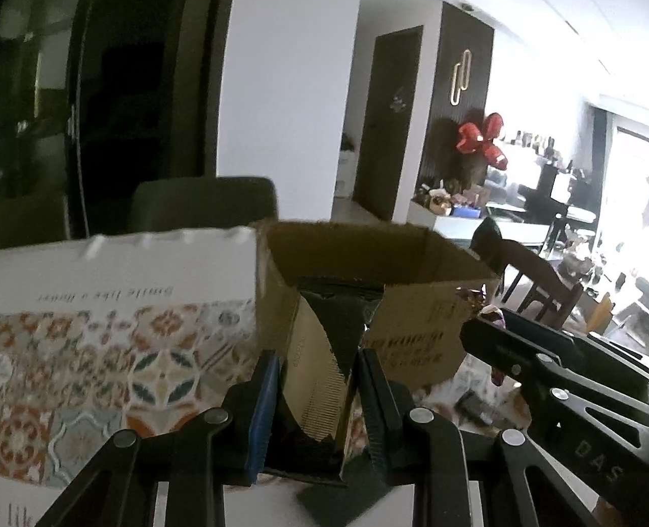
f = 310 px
what depth is the black-and-tan snack packet near (x=321, y=366) at
(in millimetres) Tell me briefly.
Answer: Roughly 118mm from the viewpoint.
what depth is point (x=100, y=84) at
(in millimetres) Tell me briefly.
Answer: Roughly 1030mm from the viewpoint.
what depth is point (x=341, y=114) at
(in millimetres) Tell me briefly.
Answer: Roughly 1409mm from the viewpoint.
what depth is point (x=235, y=302) at
(in millimetres) Tell me briefly.
Answer: Roughly 454mm from the viewpoint.
